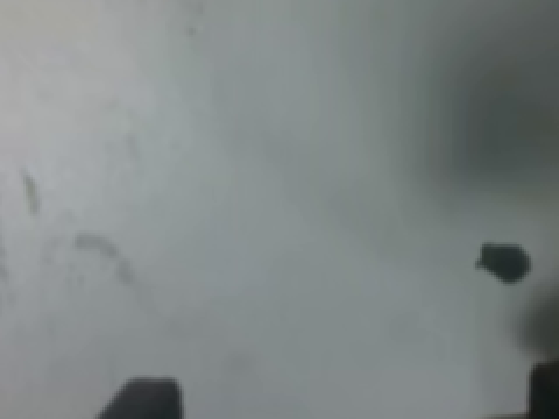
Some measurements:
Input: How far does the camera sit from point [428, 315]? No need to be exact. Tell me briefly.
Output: Maybe 184 millimeters.
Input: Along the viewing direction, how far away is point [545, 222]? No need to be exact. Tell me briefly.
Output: 174 millimeters, roughly.
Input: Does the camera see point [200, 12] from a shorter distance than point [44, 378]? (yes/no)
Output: Yes
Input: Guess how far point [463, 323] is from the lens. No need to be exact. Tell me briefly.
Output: Somewhere near 184 millimeters.
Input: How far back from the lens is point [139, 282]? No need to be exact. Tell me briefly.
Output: About 194 millimeters from the camera.
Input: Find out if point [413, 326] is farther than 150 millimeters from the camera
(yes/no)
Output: Yes
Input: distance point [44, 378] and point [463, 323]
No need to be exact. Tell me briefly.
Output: It's about 85 millimeters.
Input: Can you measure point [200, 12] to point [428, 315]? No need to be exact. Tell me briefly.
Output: About 69 millimeters apart.
